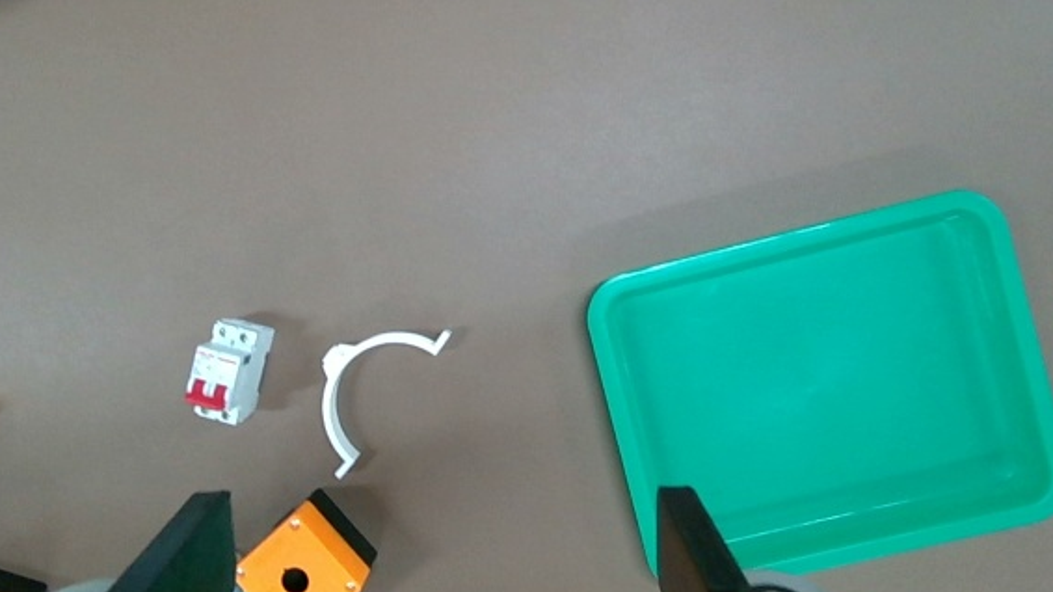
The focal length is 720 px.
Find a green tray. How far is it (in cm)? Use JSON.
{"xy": [838, 376], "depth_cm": 58.7}
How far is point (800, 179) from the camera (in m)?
0.588
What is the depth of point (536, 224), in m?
0.605
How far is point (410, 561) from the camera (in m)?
0.616
